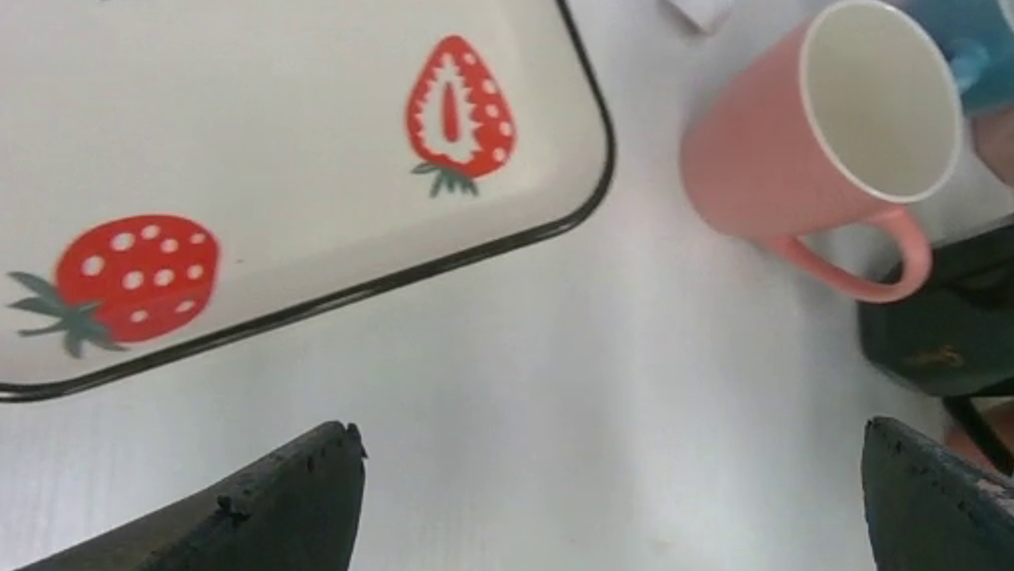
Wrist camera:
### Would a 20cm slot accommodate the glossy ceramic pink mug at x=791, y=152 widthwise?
Yep

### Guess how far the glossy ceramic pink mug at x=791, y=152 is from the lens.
About 32.3cm.

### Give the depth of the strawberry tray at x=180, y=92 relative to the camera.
Roughly 30.5cm from the viewpoint.

